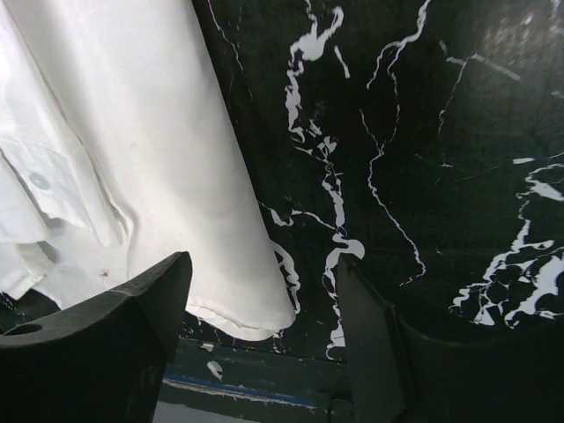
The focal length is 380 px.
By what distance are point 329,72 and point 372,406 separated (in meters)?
0.109

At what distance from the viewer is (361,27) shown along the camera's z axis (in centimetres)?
12.7

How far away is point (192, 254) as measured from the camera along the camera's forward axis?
195 millimetres

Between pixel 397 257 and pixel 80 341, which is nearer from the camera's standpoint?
pixel 80 341

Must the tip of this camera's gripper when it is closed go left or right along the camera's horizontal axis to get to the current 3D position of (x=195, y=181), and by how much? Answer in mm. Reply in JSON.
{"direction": "left", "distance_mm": 30}

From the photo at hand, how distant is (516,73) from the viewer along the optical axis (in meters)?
0.121

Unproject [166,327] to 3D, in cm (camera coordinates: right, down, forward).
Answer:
(-3.4, 3.4, 11.3)

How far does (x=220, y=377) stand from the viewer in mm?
330

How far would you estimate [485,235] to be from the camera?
16.2 cm

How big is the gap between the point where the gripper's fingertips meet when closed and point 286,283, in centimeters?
7.6

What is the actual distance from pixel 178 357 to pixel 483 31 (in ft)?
1.048

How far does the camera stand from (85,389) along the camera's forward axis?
6.6 centimetres

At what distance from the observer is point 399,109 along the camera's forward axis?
0.140m

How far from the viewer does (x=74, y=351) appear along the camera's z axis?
62 millimetres

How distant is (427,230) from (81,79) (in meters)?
0.158

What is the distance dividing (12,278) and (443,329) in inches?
12.60

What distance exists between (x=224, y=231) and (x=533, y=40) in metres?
0.138

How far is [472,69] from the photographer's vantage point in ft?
0.408

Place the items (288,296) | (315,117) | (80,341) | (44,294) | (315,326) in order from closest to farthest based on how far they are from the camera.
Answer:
(80,341) → (315,117) → (288,296) → (315,326) → (44,294)

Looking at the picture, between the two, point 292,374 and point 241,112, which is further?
point 292,374

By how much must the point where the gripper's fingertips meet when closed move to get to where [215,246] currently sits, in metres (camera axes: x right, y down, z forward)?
(-0.024, -0.002, 0.038)

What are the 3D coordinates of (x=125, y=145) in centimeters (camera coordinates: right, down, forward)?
(-6.7, -2.8, 16.2)

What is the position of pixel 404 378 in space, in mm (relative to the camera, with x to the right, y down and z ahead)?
(22, 29, 67)

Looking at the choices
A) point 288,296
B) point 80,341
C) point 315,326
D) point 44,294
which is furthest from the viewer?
point 44,294

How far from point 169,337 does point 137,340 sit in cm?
2.8

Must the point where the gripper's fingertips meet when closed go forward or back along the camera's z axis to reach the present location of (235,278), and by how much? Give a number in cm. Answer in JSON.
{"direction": "forward", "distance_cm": 4.9}

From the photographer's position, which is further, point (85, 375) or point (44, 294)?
point (44, 294)
